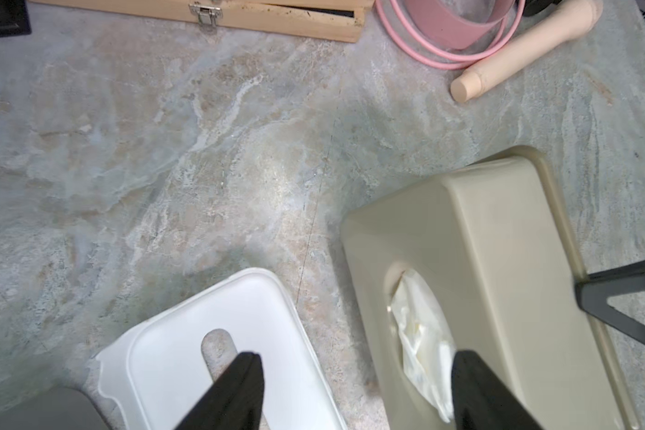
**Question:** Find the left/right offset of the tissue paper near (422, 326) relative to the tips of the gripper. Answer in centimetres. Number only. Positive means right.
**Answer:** +4.0

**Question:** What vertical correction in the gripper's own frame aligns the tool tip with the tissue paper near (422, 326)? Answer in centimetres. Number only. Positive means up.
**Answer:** -6.4

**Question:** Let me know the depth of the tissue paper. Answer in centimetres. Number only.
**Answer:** 18.6

